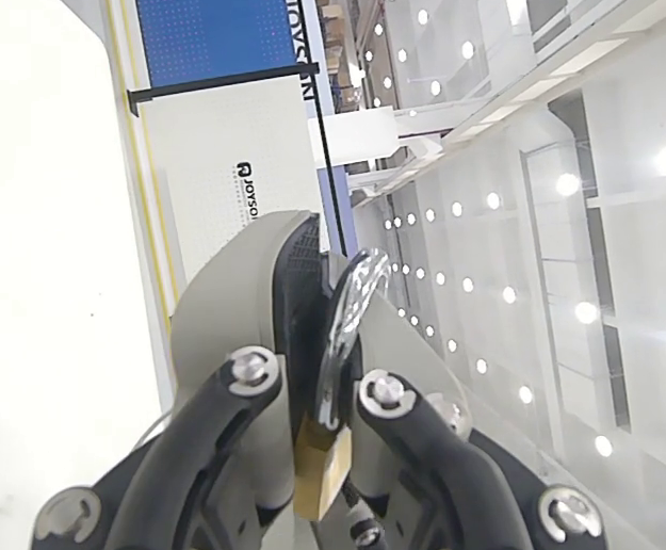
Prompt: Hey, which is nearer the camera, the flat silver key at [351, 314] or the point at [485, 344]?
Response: The flat silver key at [351, 314]

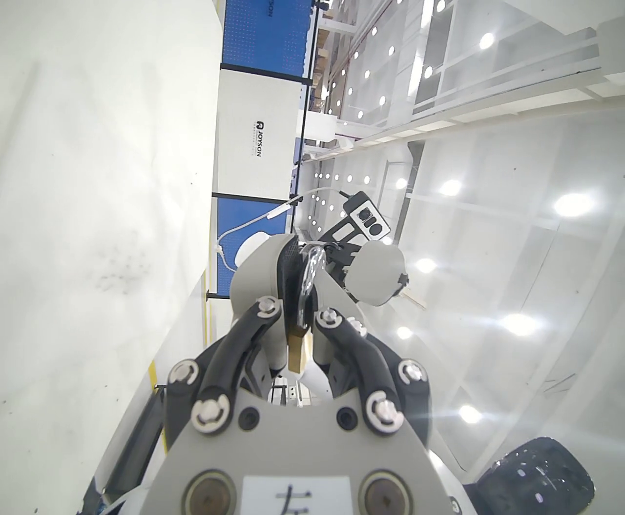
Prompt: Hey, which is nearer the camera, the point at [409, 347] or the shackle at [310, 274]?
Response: The shackle at [310, 274]

